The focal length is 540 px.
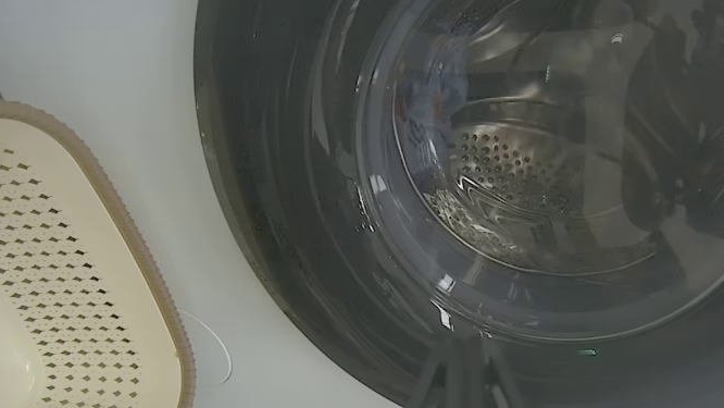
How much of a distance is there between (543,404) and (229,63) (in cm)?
31.5

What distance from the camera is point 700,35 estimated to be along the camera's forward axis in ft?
0.937

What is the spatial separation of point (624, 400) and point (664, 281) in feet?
0.323

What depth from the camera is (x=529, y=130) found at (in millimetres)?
352

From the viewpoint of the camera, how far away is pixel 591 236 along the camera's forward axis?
0.361 m

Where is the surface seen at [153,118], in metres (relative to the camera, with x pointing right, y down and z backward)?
(-0.143, -0.058, -0.418)

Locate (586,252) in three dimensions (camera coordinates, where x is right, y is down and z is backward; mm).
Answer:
(163, 36, -367)

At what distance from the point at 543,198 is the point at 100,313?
0.358 m

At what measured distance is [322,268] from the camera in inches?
14.90

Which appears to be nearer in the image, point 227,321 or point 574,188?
point 574,188

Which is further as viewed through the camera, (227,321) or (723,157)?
(227,321)

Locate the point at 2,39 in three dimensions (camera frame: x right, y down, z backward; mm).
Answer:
(-246, -112, -431)

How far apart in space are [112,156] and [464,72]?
27.4 cm

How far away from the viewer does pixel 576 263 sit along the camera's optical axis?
1.223ft

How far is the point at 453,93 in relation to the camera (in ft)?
1.178

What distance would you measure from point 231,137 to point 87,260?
17.0 cm

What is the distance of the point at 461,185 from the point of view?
38.6cm

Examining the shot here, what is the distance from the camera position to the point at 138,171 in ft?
1.467

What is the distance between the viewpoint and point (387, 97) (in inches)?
14.28

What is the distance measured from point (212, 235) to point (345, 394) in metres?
0.187
